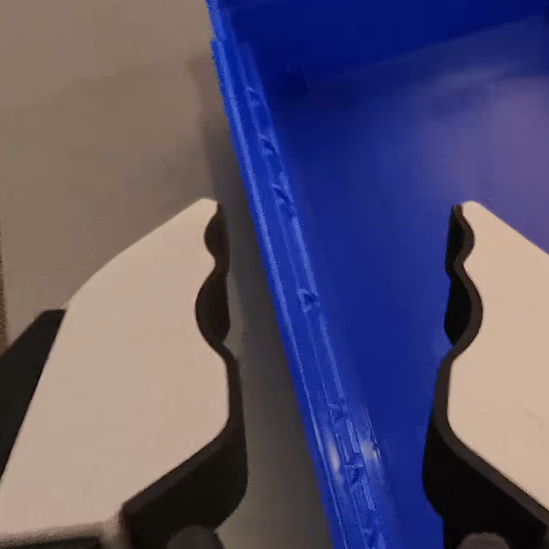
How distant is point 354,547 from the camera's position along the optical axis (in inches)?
7.71

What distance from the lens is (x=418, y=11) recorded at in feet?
0.91

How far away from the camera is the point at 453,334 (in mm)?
105

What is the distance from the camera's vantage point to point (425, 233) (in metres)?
0.29
